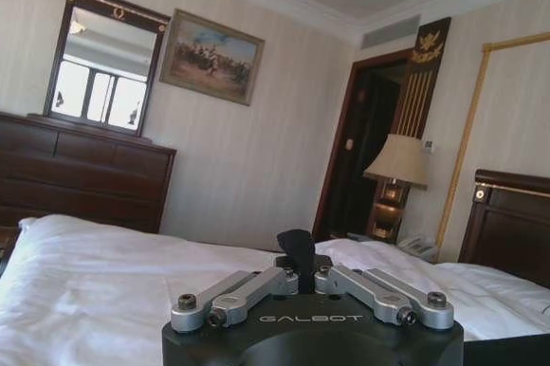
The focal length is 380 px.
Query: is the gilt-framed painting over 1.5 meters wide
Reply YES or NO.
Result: NO
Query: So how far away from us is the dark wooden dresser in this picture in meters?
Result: 2.38
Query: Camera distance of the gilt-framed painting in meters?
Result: 3.18
